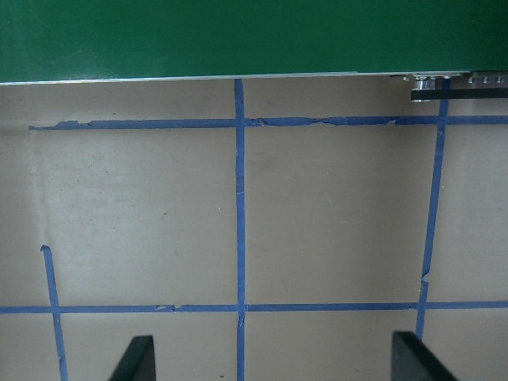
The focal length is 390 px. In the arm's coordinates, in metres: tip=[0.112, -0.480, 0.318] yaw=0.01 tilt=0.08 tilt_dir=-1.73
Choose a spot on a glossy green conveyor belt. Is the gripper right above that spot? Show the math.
Glossy green conveyor belt: at (25, 39)
Going straight down, the gripper lands at: (255, 203)
Error right in the picture: about -0.217 m
Error up in the picture: about 0.178 m
Picture right, in the arm's axes = (cos(yaw), sin(yaw)) = (cos(0.01), sin(0.01)) = (1.000, 0.010)
Picture up, in the arm's axes = (-sin(yaw), cos(yaw)) = (-0.010, 1.000)
Move = error right * picture right + error up * picture up = -0.217 * (1.000, 0.010) + 0.178 * (-0.010, 1.000) = (-0.219, 0.176) m
New position = tip + move = (0.112, -0.480) + (-0.219, 0.176) = (-0.107, -0.304) m
Distance to move = sqrt((-0.219)^2 + 0.176^2) = 0.281 m
Lined up (within 0.02 m)? 0.281 >= 0.02, so no
